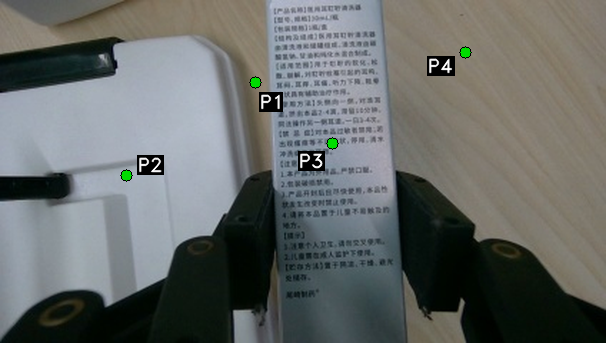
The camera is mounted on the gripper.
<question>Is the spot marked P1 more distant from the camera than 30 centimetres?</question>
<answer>No</answer>
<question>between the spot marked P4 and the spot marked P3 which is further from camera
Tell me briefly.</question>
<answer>The spot marked P4 is farther.</answer>
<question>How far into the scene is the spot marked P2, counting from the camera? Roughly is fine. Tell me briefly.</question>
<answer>It's roughly 15 centimetres from the lens.</answer>
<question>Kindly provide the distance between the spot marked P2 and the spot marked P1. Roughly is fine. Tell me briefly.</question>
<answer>They're about 9 centimetres apart.</answer>
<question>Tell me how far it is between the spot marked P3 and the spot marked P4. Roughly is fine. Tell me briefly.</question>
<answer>Estimated: 14 centimetres.</answer>
